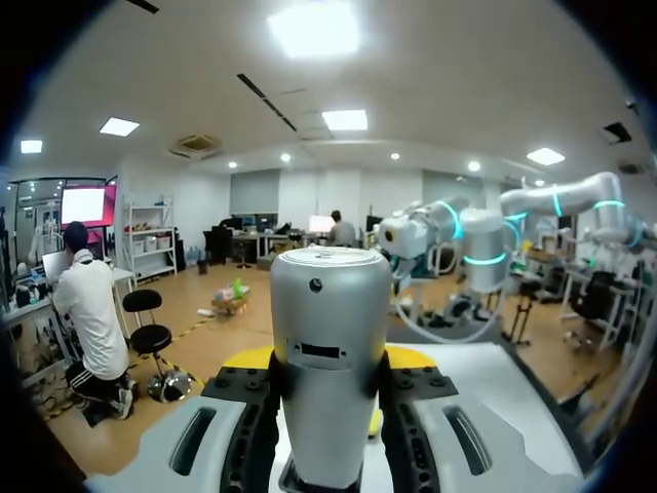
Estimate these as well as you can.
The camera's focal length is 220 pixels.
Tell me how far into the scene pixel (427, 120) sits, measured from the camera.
247.6 centimeters.
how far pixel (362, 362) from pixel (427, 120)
336.8 centimeters.
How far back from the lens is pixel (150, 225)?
329.3 centimeters.
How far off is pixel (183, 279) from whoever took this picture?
344.8 centimeters.
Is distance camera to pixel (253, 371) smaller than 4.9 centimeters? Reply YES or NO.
NO.
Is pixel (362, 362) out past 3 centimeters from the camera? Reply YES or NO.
YES.
